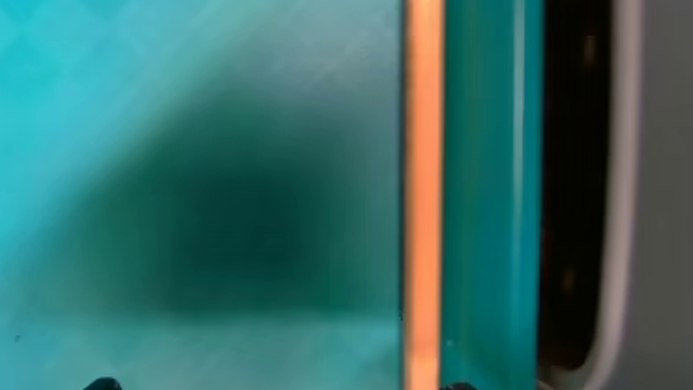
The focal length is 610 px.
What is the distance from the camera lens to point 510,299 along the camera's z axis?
117 mm

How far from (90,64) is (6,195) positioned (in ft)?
0.108

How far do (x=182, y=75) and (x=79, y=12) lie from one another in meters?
0.025

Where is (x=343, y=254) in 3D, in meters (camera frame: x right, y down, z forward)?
(-0.001, 0.012, 0.128)

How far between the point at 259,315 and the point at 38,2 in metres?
0.080

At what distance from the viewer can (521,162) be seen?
0.116m

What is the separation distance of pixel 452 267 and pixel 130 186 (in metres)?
0.068

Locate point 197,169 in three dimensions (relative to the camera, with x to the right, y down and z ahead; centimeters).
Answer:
(-3.1, -0.5, 12.4)

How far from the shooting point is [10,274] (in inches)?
4.79

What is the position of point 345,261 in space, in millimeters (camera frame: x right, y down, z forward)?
(-1, 14, 128)

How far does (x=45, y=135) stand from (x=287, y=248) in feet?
0.183

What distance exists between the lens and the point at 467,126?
122 millimetres

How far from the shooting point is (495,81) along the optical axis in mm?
118

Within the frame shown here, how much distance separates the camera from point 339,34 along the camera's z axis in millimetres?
125

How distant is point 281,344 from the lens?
12.8 cm

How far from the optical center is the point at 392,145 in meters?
0.128

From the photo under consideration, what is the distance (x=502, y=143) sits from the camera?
117 millimetres

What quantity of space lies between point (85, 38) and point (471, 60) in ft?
0.255
